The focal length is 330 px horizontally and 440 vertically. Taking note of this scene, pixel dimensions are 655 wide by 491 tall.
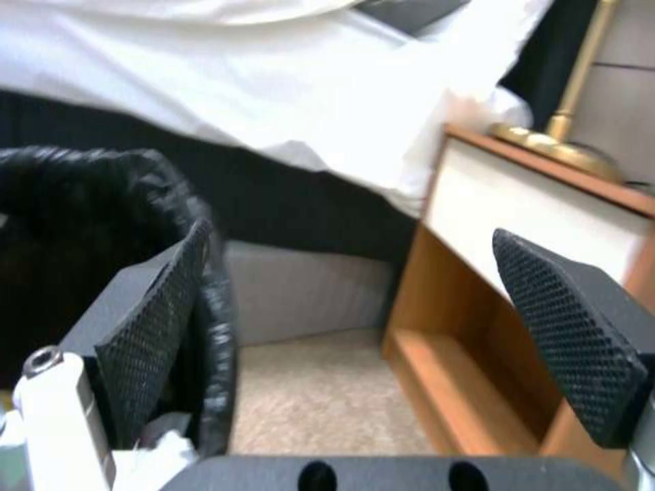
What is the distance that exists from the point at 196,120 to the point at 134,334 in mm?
446

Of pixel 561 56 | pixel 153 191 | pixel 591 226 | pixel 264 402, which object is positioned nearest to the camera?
pixel 153 191

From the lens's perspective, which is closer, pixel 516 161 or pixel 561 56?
pixel 516 161

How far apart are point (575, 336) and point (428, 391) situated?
594 mm

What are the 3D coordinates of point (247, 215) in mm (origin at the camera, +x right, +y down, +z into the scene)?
(-139, -40, 583)

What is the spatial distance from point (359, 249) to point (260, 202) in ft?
0.743

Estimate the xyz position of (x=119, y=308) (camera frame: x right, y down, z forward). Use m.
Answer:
(-0.051, 0.012, 0.082)

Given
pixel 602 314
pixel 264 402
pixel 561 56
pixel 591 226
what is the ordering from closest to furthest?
pixel 602 314 < pixel 591 226 < pixel 264 402 < pixel 561 56

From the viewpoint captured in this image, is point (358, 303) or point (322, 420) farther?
point (358, 303)

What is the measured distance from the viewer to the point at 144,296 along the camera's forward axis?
8.5 cm

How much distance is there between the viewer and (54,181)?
0.252 meters

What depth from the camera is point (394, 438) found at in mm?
590

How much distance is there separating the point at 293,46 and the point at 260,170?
6.17 inches

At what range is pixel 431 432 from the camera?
2.017ft

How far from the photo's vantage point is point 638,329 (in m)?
0.073

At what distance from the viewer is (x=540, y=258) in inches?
3.74

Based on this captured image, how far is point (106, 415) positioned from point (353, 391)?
24.25 inches

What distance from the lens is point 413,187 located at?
650 millimetres

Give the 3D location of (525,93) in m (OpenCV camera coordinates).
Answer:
(0.488, -0.280, 0.796)

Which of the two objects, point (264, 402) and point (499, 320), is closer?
point (264, 402)

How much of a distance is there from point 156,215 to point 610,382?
0.282m

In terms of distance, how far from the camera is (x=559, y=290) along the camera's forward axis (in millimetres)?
87

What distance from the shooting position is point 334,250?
2.227 feet
